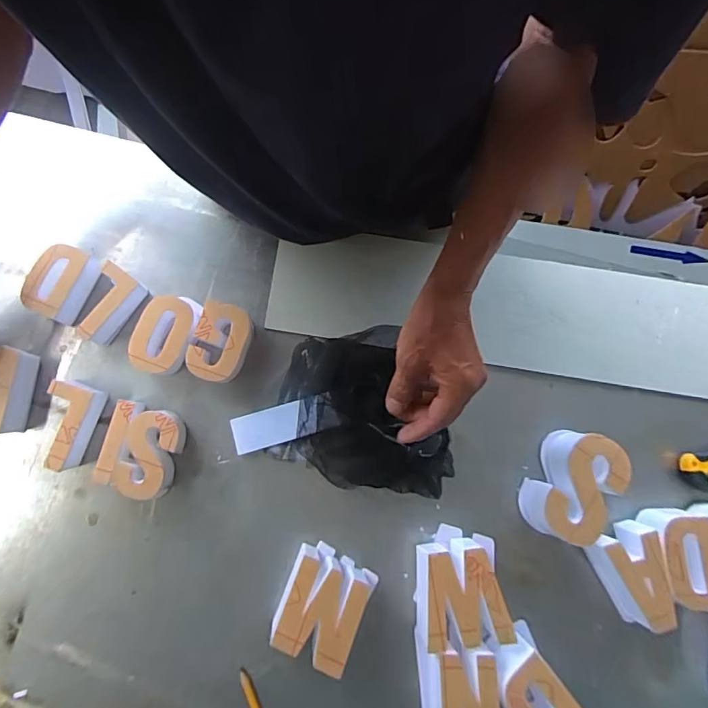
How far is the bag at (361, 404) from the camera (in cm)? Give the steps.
Edges: (269, 450), (450, 450)
True size ≈ 19.9 cm
Size in pixels = 450 - 269 = 181 px
Focal length ≈ 470 px
Depth = focal length * true size / size in pixels = 470 * 19.9 / 181 = 51.7 cm
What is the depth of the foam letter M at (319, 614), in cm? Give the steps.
Edges: (333, 548), (291, 657)
True size ≈ 11.6 cm
Size in pixels = sqrt((333 - 291)^2 + (657 - 548)^2) = 117 px
Depth = focal length * true size / size in pixels = 470 * 11.6 / 117 = 46.6 cm
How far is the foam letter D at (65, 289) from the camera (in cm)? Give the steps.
Edges: (81, 249), (45, 317)
True size ≈ 9.0 cm
Size in pixels = sqrt((81 - 45)^2 + (317 - 249)^2) = 77 px
Depth = focal length * true size / size in pixels = 470 * 9.0 / 77 = 54.9 cm
